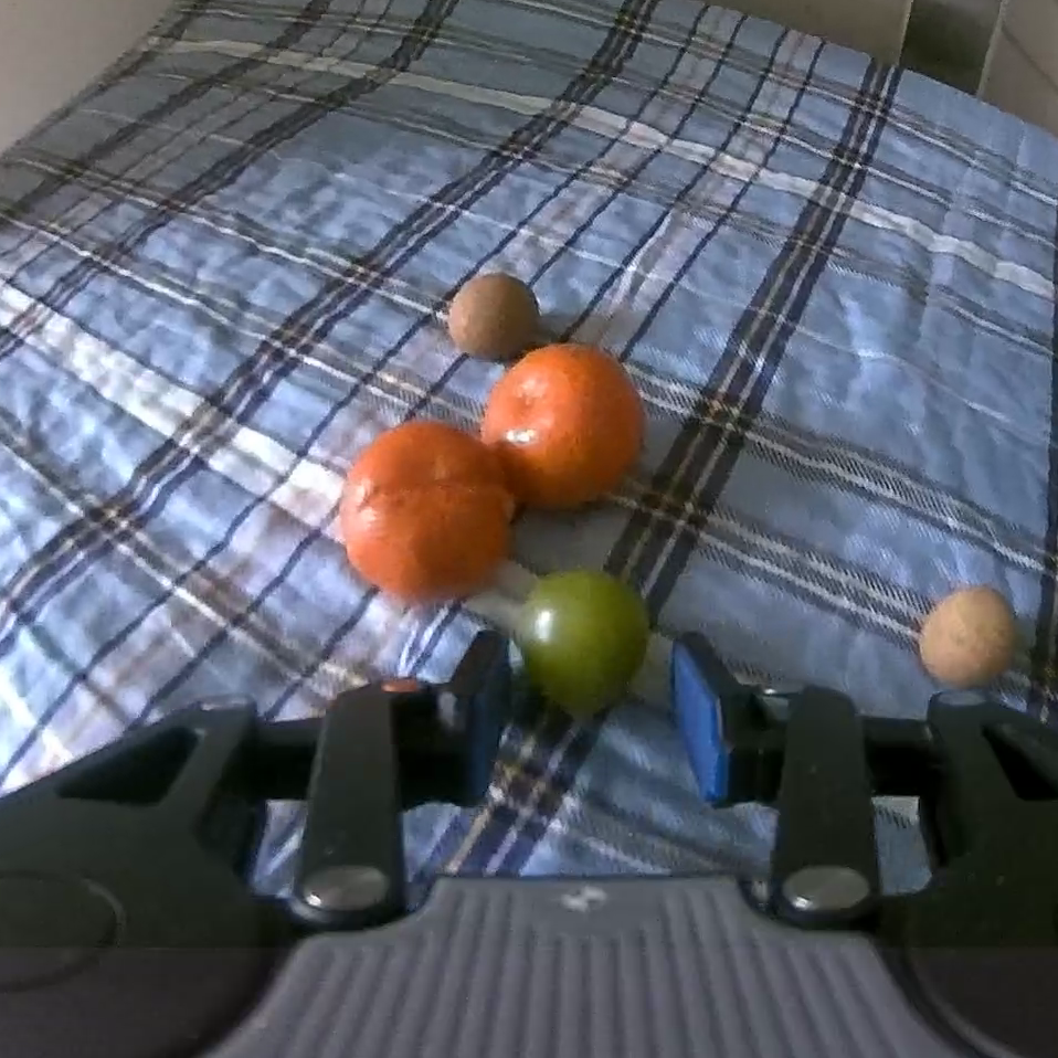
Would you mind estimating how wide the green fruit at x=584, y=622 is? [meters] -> 0.026
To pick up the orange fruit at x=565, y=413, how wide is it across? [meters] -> 0.035
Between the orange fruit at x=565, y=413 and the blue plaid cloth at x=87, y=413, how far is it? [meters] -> 0.150
